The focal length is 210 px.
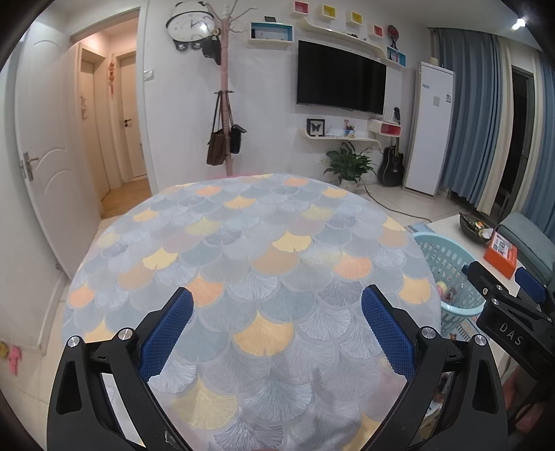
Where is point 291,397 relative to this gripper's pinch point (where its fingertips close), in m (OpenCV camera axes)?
(0.012, 0.106, 0.009)

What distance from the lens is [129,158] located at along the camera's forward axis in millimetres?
2597

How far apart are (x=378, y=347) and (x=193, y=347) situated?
0.597ft

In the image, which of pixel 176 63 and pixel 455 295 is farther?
pixel 176 63

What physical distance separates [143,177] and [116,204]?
844mm

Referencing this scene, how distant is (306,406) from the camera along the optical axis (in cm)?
13.1

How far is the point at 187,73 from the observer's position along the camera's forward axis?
123.6 cm

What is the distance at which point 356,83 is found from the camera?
5.439 feet

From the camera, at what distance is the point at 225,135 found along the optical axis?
1.386 m

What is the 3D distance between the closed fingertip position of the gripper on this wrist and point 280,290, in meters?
0.113

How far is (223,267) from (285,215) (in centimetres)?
14.8

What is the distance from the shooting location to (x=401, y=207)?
1.992 meters

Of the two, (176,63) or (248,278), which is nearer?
(248,278)

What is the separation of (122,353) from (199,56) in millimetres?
1901

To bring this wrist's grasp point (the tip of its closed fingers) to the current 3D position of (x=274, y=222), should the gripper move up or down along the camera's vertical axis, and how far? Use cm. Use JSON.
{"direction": "up", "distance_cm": 4.7}

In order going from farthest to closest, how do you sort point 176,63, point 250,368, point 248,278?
1. point 176,63
2. point 248,278
3. point 250,368

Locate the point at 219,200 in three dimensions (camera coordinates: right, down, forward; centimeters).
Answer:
(-11.6, -5.8, 41.1)

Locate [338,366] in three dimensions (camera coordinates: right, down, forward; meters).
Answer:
(0.055, 0.124, 0.161)

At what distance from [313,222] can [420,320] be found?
0.740ft

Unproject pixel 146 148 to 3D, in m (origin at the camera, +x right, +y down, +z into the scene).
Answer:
(-1.102, -0.683, 1.456)

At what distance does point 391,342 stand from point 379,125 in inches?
96.64

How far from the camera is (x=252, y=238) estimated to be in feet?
1.035

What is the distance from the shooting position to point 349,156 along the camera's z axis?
77.30 inches

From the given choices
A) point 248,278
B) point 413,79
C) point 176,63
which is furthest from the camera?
point 413,79

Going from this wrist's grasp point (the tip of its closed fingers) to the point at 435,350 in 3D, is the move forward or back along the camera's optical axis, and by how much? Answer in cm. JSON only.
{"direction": "back", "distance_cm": 8.1}

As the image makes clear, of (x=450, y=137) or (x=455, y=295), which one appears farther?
(x=450, y=137)

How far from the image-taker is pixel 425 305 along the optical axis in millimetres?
205
